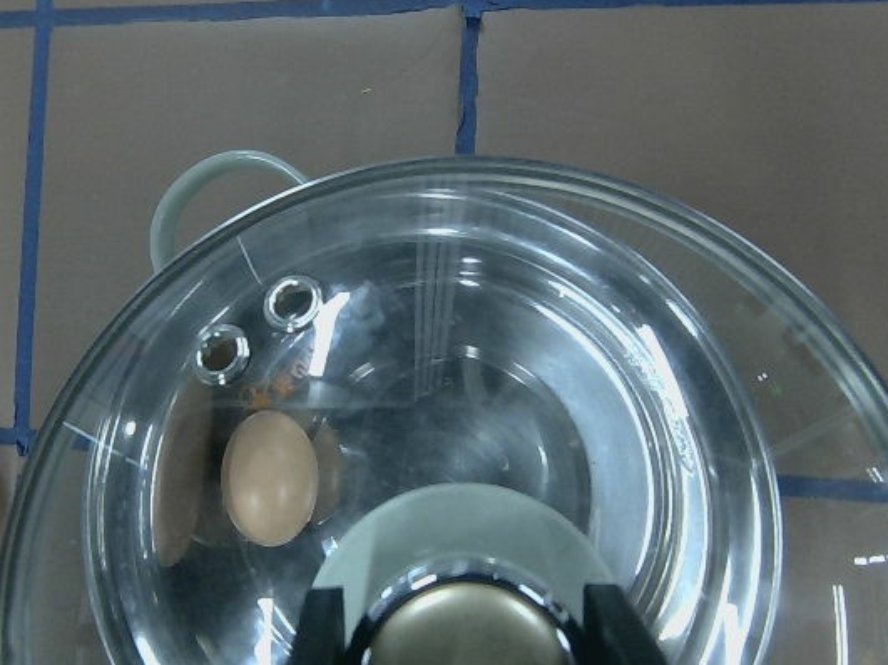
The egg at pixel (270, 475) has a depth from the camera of 28.7 cm.
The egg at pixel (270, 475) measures 3.7 cm across.
